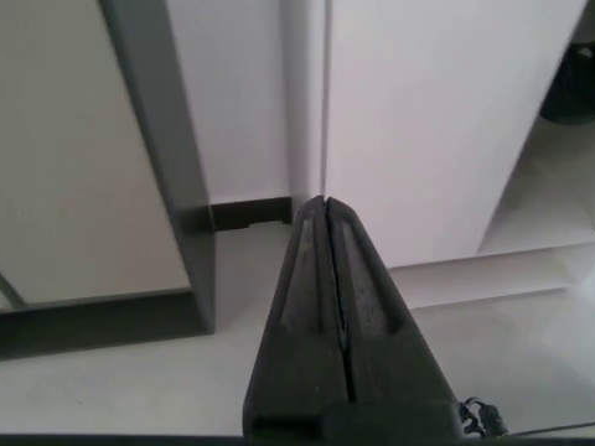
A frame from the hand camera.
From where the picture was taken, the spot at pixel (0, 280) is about 52.4 cm away.
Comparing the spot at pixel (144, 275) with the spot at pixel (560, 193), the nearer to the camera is the spot at pixel (144, 275).
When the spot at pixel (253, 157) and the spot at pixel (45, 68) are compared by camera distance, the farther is the spot at pixel (253, 157).
